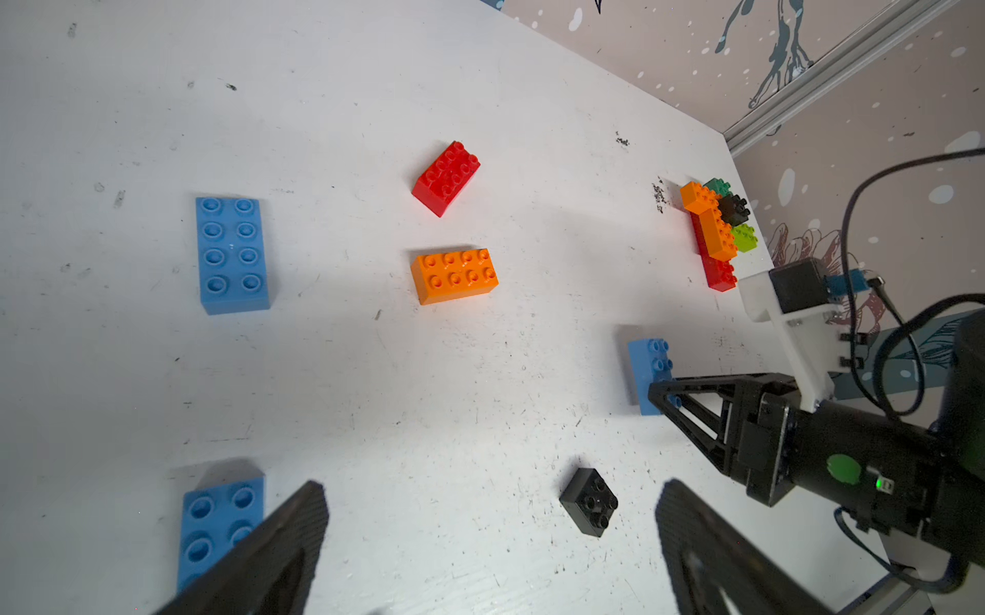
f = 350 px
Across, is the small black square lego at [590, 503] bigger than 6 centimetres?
No.

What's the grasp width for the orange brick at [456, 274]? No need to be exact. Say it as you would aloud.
Three centimetres.

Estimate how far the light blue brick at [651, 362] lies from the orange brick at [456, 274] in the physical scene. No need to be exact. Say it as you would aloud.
Nineteen centimetres.

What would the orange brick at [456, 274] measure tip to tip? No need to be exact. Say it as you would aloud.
Six centimetres.

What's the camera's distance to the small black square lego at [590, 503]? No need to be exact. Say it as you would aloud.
Twenty-six centimetres.

